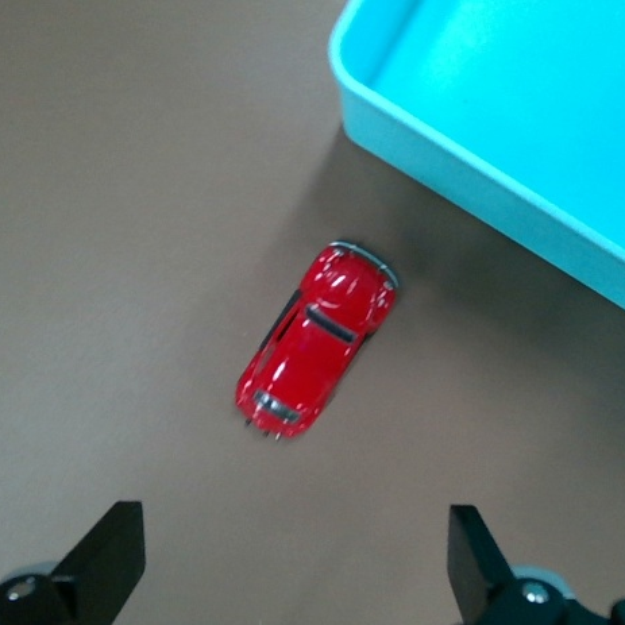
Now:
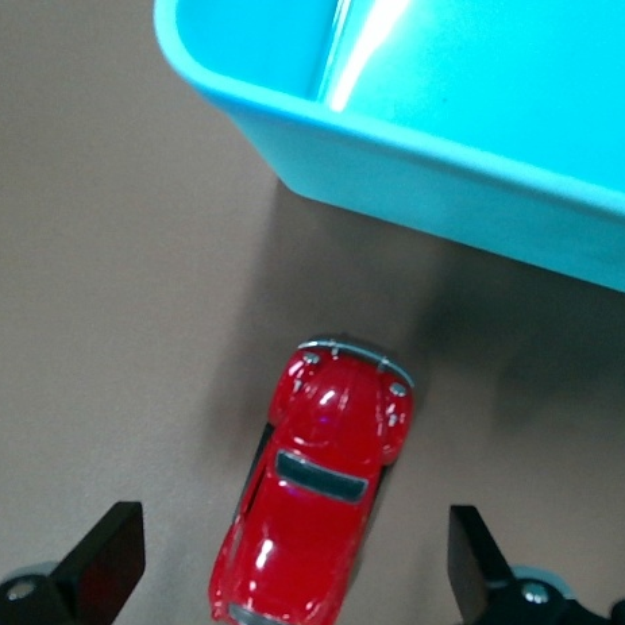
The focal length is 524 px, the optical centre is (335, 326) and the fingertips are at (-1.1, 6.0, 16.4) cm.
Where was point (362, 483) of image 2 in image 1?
[354, 336]
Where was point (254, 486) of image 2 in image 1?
[286, 322]
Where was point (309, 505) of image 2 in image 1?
[320, 339]
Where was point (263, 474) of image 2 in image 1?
[295, 316]
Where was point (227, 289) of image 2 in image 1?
[287, 194]
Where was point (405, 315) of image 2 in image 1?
[404, 239]
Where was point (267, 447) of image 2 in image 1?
[298, 302]
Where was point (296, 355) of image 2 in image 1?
[327, 249]
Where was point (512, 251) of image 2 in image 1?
[484, 215]
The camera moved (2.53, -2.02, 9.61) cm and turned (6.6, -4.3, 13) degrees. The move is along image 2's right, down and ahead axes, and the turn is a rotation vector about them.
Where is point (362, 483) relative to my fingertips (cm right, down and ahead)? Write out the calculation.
In image 1: (354, 336)
Lens distortion: small
Without the rotation = (354, 336) rotated by (-6.6, 4.3, -13) degrees = (402, 387)
Disparity in y = 387 - 483 = -96 px
Pixels from centre = 387 - 326 = 61 px
Depth = (focal length × move down - pixels from centre × move ahead) / disparity = (524 × (-2.02) - 61 × 9.61) / (-96) = (-1058.48 - 586.21) / (-96) = -1644.69 / (-96) = 17.1 cm
Right of the camera = (x - centre x) × depth / focal length = (362 - 335) × 17.1 / 524 = 0.9 cm
Down from the camera = (y - centre y) × depth / focal length = (483 - 326) × 17.1 / 524 = 5.1 cm
From the fingertips = (right, down, depth) - fingertips = (0.9, 5.1, 17.1) - (-1.1, 6.0, 16.4) = (2.0, -0.9, 0.7) cm
Between the fingers? maybe
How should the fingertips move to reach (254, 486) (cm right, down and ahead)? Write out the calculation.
In image 1: (286, 322)
Lens distortion: small
Without the rotation = (286, 322) rotated by (-6.6, 4.3, -13) degrees = (332, 389)
Disparity in y = 389 - 486 = -97 px
Pixels from centre = 389 - 326 = 63 px
Depth = (focal length × move down - pixels from centre × move ahead) / disparity = (524 × (-2.02) - 63 × 9.61) / (-97) = (-1058.48 - 605.43) / (-97) = -1663.91 / (-97) = 17.2 cm
Right of the camera = (x - centre x) × depth / focal length = (254 - 335) × 17.2 / 524 = -2.7 cm
Down from the camera = (y - centre y) × depth / focal length = (486 - 326) × 17.2 / 524 = 5.3 cm
From the fingertips = (right, down, depth) - fingertips = (-2.7, 5.3, 17.2) - (-1.1, 6.0, 16.4) = (-1.6, -0.7, 0.8) cm
Between the fingers? maybe
